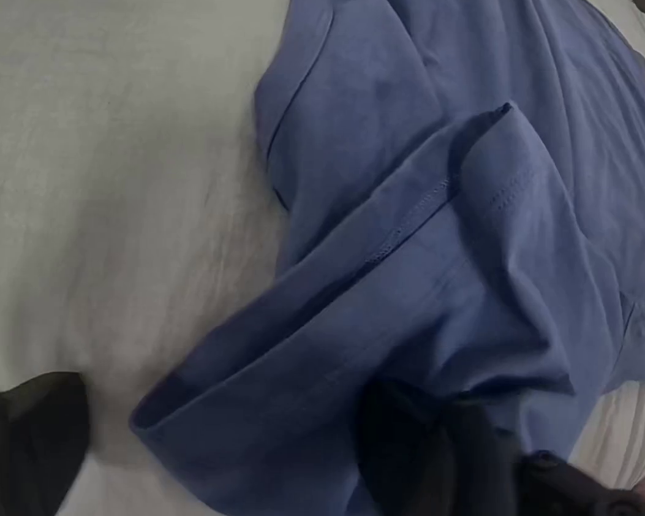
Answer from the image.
Between the surface at (370, 330) and the surface at (283, 91), the lens is nearest to the surface at (370, 330).
Between the surface at (160, 398) and the surface at (353, 100), the more distant from the lens is the surface at (353, 100).
Seen from the camera, the surface at (135, 179) lies at a depth of 9.5cm.
Looking through the camera, the surface at (211, 64) is about 11.1cm away.
The z-distance from the camera to the surface at (358, 332) is 9.1cm.
